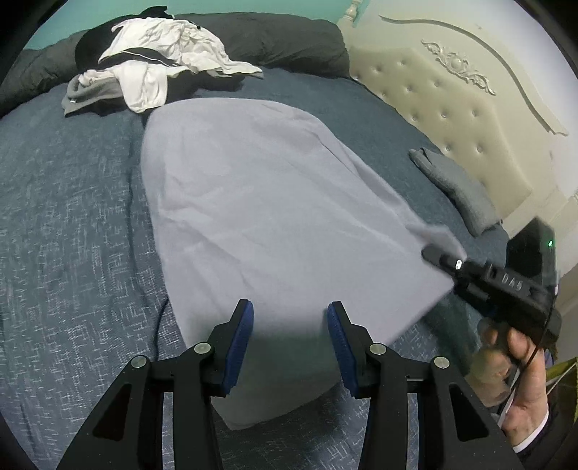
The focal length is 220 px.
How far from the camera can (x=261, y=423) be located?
0.133 meters

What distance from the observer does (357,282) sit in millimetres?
148

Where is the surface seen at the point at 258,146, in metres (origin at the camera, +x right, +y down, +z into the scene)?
(-0.028, -0.093, 0.187)

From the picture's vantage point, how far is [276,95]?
18.80 inches

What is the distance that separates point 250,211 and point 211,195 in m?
0.033

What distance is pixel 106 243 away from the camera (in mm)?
161

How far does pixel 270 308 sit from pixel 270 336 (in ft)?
0.056

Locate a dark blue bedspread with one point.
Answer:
[72, 253]

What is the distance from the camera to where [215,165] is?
0.170 metres

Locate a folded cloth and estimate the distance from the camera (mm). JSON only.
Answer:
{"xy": [455, 188], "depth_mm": 420}

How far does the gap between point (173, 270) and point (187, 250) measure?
0.055 ft

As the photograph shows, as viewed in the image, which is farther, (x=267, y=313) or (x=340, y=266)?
(x=340, y=266)

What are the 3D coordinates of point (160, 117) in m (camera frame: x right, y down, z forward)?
(-0.147, -0.150, 0.193)

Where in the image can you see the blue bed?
(72,224)

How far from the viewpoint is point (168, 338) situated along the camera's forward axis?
0.504ft

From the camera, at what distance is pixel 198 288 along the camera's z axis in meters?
0.129

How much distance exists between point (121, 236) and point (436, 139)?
985 millimetres

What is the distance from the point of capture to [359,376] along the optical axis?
0.064 m

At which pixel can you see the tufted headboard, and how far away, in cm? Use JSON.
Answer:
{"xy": [452, 109], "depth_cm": 54.7}

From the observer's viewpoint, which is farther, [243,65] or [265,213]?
[243,65]

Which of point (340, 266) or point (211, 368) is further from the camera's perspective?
point (340, 266)

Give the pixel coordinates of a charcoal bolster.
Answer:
(275, 40)

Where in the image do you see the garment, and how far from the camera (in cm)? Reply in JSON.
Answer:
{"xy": [260, 217], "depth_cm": 15.7}
